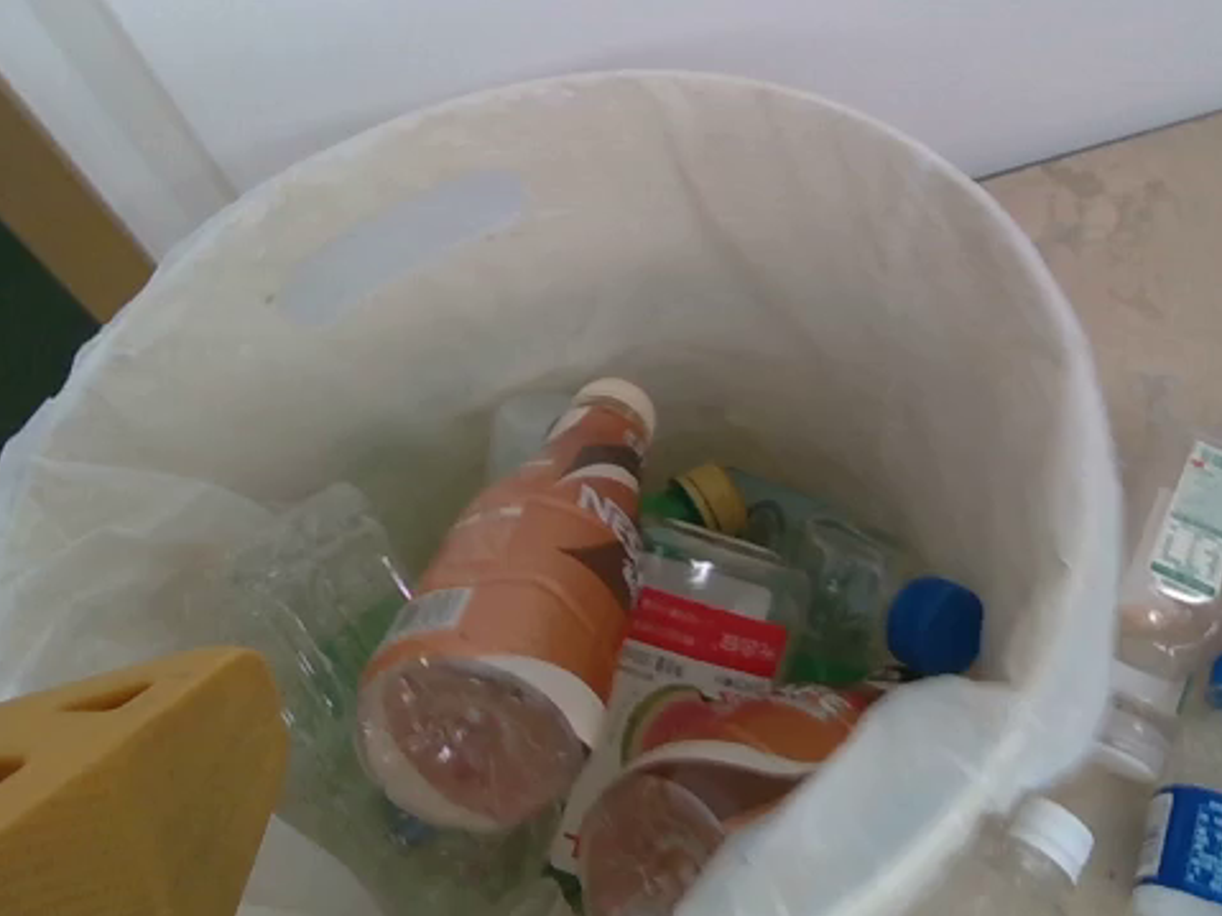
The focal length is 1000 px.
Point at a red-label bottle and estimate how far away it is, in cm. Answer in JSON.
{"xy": [695, 644], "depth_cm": 32.0}
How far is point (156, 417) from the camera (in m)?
0.276
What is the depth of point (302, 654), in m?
0.272
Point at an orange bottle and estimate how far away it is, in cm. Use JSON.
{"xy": [498, 616], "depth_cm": 24.0}
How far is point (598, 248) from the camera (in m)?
0.374
